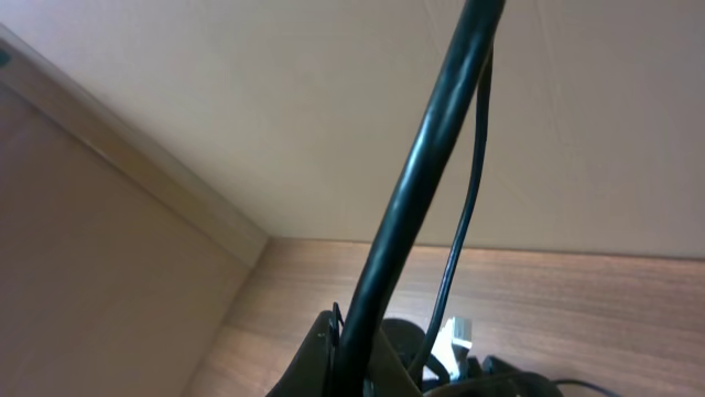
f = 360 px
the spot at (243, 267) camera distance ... 1023 millimetres.
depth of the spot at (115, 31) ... 561 millimetres.
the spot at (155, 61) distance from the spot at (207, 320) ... 652 millimetres.
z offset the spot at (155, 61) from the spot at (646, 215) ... 132 millimetres.
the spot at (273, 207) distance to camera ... 898 millimetres.
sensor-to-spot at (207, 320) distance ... 936 millimetres.
